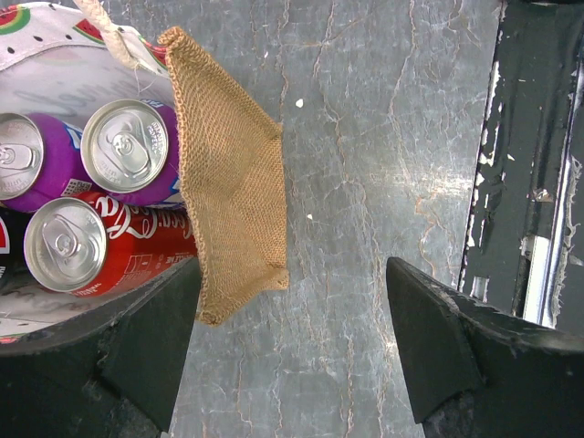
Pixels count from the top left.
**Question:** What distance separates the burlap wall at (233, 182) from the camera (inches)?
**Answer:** 9.0in.

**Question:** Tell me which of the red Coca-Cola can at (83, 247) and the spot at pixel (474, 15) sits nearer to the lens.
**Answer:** The red Coca-Cola can at (83, 247).

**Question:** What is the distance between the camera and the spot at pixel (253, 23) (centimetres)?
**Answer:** 31.7cm.

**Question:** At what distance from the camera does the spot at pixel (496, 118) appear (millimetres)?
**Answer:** 279mm.

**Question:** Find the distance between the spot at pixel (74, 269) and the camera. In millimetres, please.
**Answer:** 199mm.

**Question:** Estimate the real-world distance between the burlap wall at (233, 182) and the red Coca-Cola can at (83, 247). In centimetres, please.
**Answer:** 9.4cm.

